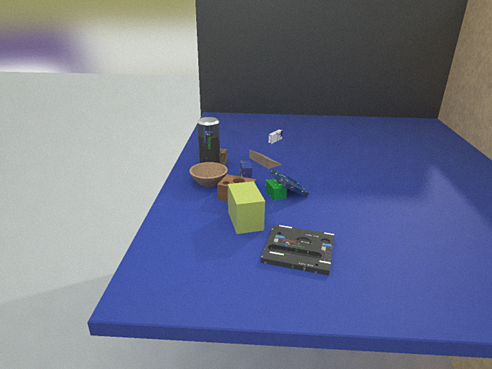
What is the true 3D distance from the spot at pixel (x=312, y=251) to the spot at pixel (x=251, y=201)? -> About 14.3 cm
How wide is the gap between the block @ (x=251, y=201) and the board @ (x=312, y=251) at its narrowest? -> About 1.7 cm
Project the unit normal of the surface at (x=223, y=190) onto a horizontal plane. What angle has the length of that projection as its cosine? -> About 0°
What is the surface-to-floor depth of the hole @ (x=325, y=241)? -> About 0.3 cm
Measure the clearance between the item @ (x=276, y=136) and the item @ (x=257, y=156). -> About 9.0 cm
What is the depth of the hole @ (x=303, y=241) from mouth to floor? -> About 0.4 cm
